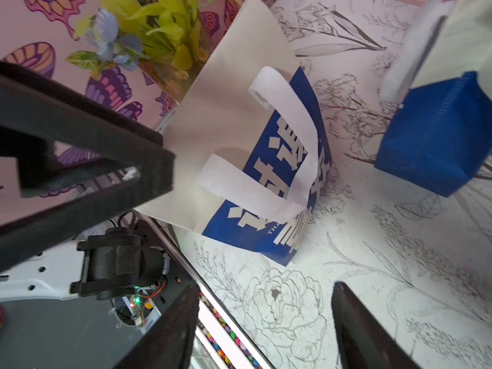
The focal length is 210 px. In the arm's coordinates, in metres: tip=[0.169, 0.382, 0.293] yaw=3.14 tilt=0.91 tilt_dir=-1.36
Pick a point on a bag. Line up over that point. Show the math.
Bag: pixel (245, 151)
Going straight down, the gripper lands at: (312, 283)
Error right in the image ≈ -0.029 m
Error up in the image ≈ 0.096 m
Image right, in the arm's axes = (cos(yaw), sin(yaw)) = (cos(3.14), sin(3.14)) = (-1.000, 0.002)
Image up, in the arm's axes = (-sin(yaw), cos(yaw)) = (-0.002, -1.000)
Move = error right × image right + error up × image up = -0.029 × (-1.000, 0.002) + 0.096 × (-0.002, -1.000) = (0.029, -0.096) m
Goal = tip + move = (0.169, 0.382) + (0.029, -0.096) = (0.198, 0.286) m
Length of the move = √(0.029² + (-0.096)²) = 0.100 m
Already lined up (within 0.02 m)? 0.100 ≥ 0.02, so no
